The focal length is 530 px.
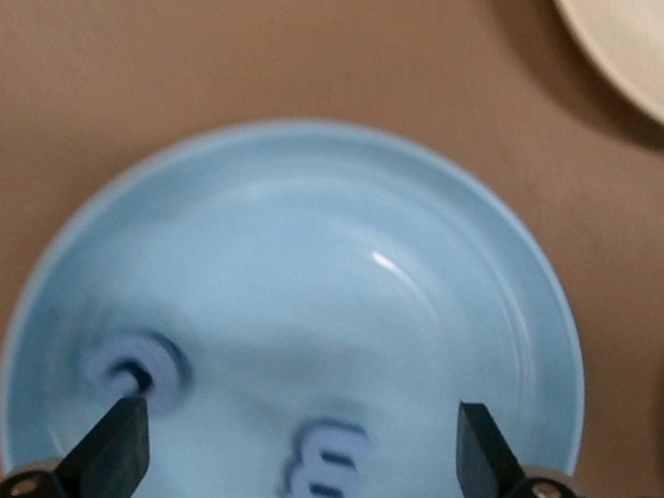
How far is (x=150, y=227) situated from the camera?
18.2 cm

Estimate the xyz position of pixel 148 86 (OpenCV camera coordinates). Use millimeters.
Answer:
(-66, -58, 186)

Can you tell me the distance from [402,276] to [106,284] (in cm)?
10.6

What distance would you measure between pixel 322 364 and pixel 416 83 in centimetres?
11.1

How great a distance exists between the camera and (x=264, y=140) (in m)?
0.169

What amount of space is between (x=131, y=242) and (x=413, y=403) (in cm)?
12.1

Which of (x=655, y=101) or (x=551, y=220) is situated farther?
(x=551, y=220)

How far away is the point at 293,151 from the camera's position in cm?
17.6

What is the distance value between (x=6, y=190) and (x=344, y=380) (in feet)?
0.463

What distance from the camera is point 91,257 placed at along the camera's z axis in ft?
0.578

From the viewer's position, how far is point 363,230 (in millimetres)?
193

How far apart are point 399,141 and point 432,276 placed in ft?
0.183

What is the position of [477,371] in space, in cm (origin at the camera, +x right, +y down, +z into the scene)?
(5.6, 4.7, 20.3)

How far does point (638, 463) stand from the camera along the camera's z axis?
222 millimetres

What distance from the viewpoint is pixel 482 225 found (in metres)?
0.183

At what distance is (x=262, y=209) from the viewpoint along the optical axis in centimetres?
18.9

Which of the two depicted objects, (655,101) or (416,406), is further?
(416,406)

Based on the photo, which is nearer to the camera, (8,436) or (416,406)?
(8,436)

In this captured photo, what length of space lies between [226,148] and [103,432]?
3.49 inches

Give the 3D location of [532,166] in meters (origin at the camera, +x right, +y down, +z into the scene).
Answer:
(0.078, -0.032, 0.201)

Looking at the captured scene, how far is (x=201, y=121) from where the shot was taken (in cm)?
18.9
